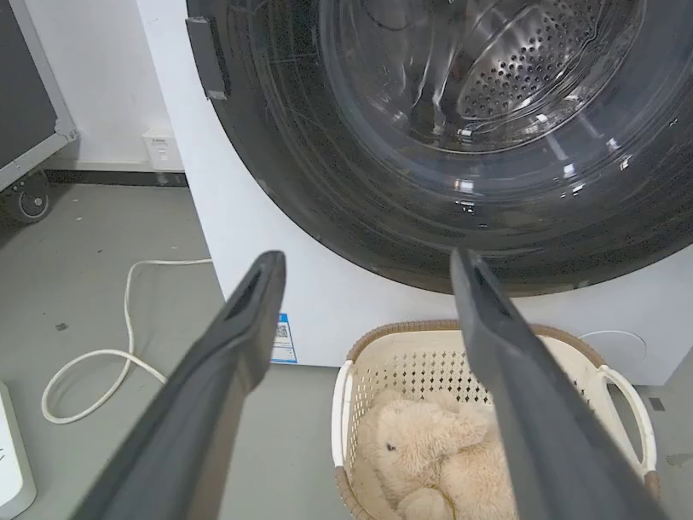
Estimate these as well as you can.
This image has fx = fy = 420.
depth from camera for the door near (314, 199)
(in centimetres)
Along the camera's viewing axis, the door near (314, 199) is 38.9 cm out.

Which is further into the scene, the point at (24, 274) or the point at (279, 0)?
Given the point at (24, 274) and the point at (279, 0), the farther one from the lens is the point at (24, 274).

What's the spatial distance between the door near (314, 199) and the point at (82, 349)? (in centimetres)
The distance separating the door near (314, 199) and the point at (82, 349) is roughly 56.5 cm.

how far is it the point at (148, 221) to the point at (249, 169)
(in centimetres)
The distance of the point at (148, 221) from the point at (249, 169) is about 73.2 cm.

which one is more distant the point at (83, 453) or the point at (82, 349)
Of the point at (83, 453) and the point at (82, 349), the camera is farther from the point at (82, 349).

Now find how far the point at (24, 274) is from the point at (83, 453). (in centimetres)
The 3D distance between the point at (83, 453) and the point at (24, 274) comes to 49.1 cm.

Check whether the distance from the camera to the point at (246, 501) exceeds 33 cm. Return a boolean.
True

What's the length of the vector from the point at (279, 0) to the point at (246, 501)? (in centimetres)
As the crow flies, the point at (279, 0) to the point at (246, 501) is 53.0 cm.

